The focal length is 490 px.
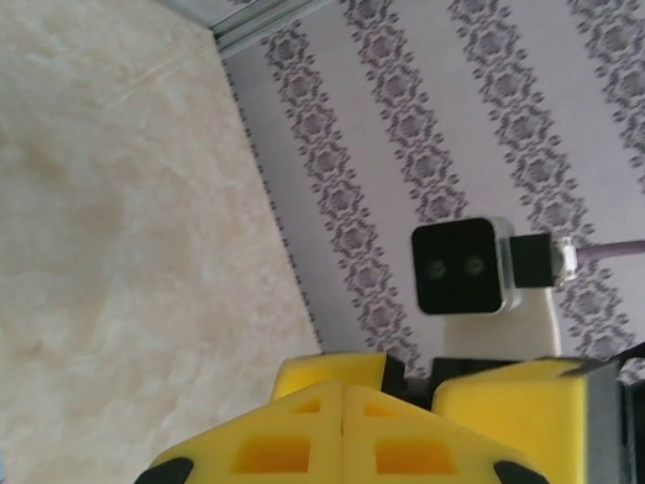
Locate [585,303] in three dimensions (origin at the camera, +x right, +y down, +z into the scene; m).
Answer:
(0.335, 0.078, 0.606)

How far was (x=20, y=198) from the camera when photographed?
0.320 m

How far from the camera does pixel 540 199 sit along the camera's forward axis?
0.615 metres

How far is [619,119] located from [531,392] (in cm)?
59.1

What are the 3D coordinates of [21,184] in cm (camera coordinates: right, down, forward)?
(-19.8, -3.8, 32.4)

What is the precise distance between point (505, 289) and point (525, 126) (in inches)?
19.39

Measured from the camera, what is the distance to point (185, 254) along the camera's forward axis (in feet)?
1.500

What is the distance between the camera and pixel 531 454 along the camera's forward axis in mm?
109

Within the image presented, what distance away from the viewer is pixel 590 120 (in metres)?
0.589

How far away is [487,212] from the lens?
639 millimetres

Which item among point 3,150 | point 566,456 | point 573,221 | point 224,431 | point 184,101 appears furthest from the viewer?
point 573,221

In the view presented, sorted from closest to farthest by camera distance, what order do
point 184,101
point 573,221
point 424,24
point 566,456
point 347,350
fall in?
1. point 566,456
2. point 184,101
3. point 573,221
4. point 424,24
5. point 347,350

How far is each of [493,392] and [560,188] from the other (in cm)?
56.7

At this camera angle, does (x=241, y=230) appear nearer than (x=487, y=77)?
Yes

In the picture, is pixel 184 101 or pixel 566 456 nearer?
pixel 566 456

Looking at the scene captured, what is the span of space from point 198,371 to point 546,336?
0.311 meters

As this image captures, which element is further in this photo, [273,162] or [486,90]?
[273,162]

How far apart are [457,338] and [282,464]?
152 mm

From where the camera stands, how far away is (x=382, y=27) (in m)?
0.669

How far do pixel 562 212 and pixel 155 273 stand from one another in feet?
1.613

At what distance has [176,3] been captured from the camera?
2.037 ft

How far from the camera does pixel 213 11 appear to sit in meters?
0.685

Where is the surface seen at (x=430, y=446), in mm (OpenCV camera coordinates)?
(16, 30, 71)
